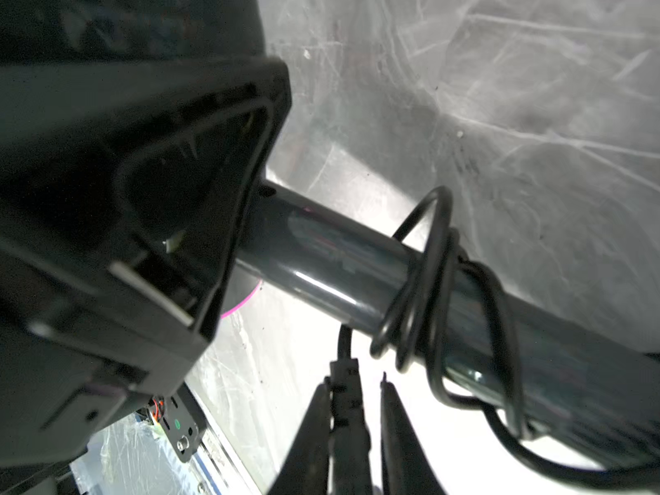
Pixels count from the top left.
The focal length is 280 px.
Input: Which is further into the scene, pixel (386, 444) or the handle at (346, 279)?
Output: the handle at (346, 279)
Input: How far does pixel (571, 247) lie from the point of view of this shot?
Output: around 4.3 inches
Input: Give me the range from the camera to the plug at (346, 402).
Output: around 3.2 inches
Input: I need the actual distance from pixel (383, 176) to pixel (571, 27), not the on-screen one.
Output: around 3.7 inches
Input: Estimate the real-world distance between the handle at (346, 279) and the plug at (346, 402).
Output: around 1.3 inches
Input: Can you tell how far pixel (295, 344) is from the camera?
Output: around 8.3 inches
